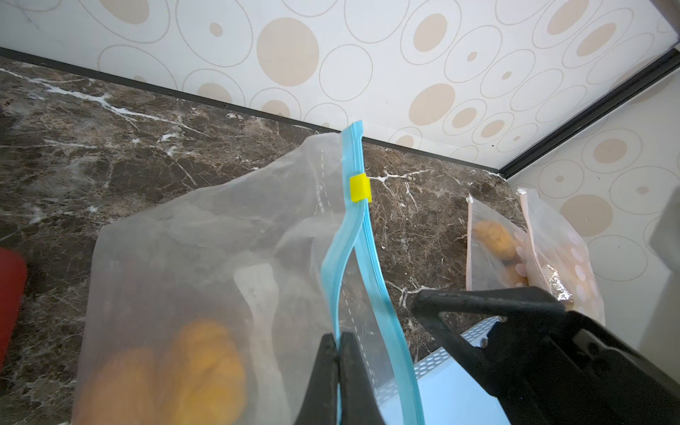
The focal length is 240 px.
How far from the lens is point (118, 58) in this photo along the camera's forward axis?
0.367 metres

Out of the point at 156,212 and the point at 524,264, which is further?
the point at 524,264

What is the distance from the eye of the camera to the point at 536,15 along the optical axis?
0.421 metres

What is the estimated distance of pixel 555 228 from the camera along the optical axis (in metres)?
0.444

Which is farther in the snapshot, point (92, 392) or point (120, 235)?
point (120, 235)

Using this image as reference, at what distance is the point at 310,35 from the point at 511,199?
688 mm

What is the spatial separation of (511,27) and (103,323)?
714mm

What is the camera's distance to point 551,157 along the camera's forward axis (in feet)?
2.339

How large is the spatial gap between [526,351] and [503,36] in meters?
0.530

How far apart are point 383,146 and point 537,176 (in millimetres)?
543

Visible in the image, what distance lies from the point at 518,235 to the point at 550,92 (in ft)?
1.127

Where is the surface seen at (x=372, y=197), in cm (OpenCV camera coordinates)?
(6.9, -2.6, 46.8)

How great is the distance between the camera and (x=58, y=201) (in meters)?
0.263

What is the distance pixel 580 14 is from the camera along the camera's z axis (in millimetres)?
429

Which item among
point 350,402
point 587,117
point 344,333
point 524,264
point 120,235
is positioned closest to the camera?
point 350,402

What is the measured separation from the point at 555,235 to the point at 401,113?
0.377 meters

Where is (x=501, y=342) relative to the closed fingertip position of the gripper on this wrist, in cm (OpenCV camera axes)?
(10.1, 2.5, 5.1)

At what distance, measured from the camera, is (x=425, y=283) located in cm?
42.2

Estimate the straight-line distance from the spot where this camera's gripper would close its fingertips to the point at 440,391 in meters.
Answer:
0.342

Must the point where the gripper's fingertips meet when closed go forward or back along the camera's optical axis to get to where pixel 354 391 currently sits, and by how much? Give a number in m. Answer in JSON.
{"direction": "back", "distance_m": 0.028}

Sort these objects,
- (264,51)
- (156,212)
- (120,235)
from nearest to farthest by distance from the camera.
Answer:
(120,235), (156,212), (264,51)

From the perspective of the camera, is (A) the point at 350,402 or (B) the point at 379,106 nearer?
(A) the point at 350,402

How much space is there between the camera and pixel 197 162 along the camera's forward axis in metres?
0.352

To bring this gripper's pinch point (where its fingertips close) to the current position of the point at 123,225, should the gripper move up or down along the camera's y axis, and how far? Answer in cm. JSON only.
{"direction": "up", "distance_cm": 3.6}

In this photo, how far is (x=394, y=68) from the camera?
0.463 meters

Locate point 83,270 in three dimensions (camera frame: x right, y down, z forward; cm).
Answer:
(-26.2, 5.7, 24.5)

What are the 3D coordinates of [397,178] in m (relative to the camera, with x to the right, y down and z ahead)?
(0.134, -0.068, 0.530)
